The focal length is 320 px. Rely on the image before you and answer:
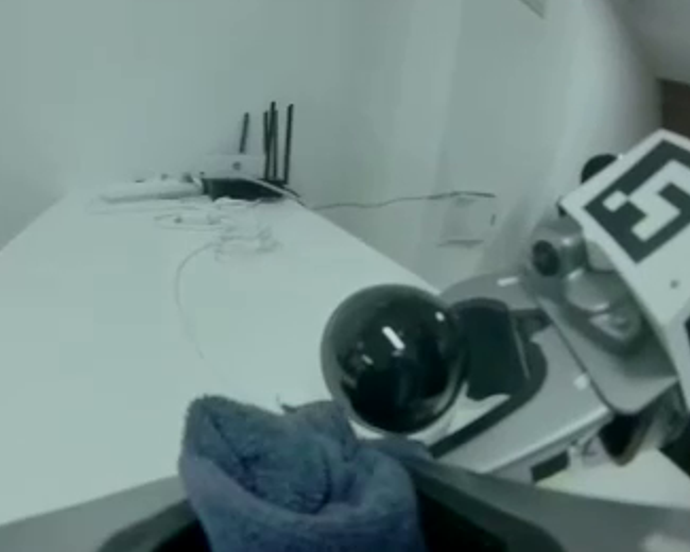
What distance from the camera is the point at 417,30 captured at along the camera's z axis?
0.930m

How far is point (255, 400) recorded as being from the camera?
20.5 centimetres

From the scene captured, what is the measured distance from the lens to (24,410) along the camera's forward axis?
0.477 ft

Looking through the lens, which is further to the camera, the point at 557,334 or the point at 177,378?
the point at 177,378

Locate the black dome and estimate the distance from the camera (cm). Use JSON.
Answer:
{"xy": [393, 357], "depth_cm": 10.6}

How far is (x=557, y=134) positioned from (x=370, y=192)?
0.984 m

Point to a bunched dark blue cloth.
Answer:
(300, 508)

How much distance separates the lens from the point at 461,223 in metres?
1.192

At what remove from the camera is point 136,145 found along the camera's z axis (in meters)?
0.724

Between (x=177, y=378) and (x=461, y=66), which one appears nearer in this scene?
(x=177, y=378)

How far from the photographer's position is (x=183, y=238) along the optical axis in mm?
456

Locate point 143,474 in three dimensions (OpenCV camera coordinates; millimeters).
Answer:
(-111, 110, 137)

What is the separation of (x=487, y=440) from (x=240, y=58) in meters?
0.996

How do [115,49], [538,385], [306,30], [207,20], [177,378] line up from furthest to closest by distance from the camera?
[306,30]
[207,20]
[115,49]
[177,378]
[538,385]

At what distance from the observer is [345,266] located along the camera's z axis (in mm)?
432

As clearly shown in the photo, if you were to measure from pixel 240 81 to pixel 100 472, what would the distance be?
95.1 cm

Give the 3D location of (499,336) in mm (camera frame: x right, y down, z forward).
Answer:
(85, 32, 165)

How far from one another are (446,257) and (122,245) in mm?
1099

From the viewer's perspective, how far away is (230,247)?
1.448 ft
